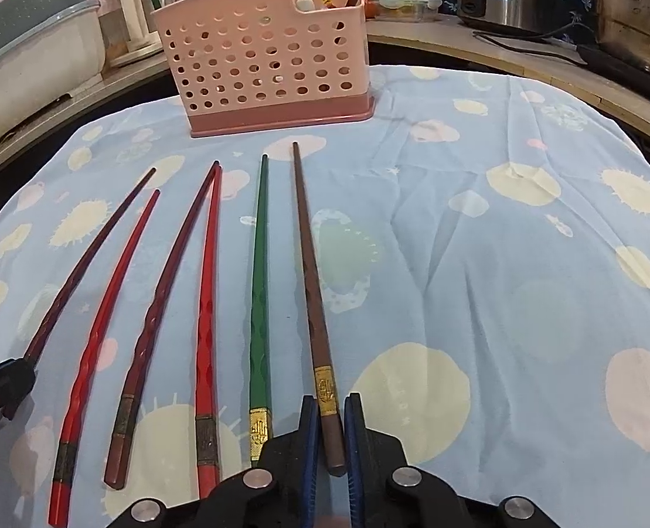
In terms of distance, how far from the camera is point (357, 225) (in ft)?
0.651

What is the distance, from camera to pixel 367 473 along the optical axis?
0.245 feet

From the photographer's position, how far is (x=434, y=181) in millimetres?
220

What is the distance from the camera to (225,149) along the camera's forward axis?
11.84 inches

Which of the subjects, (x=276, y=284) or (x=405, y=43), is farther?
(x=405, y=43)

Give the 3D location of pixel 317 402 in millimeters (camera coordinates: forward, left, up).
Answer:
(122, 3, -49)

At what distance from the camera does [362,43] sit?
0.267m

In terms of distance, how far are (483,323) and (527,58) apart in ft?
1.786

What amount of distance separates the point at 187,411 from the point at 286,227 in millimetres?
114

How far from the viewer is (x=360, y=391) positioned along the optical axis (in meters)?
0.129

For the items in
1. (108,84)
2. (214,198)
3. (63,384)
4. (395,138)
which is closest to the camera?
(63,384)

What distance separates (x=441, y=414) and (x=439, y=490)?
0.056 metres

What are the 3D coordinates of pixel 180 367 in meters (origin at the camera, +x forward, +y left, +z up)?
(0.146, 0.063, -0.044)

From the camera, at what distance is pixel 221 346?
15.1 centimetres

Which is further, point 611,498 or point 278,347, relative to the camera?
point 278,347

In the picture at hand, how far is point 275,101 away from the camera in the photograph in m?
0.306

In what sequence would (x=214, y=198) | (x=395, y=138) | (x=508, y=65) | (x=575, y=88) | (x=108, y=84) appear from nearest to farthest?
(x=214, y=198) → (x=395, y=138) → (x=575, y=88) → (x=508, y=65) → (x=108, y=84)

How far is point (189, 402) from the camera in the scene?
13.3 cm

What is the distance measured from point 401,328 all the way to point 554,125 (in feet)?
0.908

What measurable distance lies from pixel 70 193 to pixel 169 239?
0.207 metres

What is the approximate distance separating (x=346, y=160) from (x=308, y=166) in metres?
0.027

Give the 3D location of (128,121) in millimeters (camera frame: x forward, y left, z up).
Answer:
(427, 270, 208)

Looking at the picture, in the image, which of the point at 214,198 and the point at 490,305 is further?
the point at 214,198
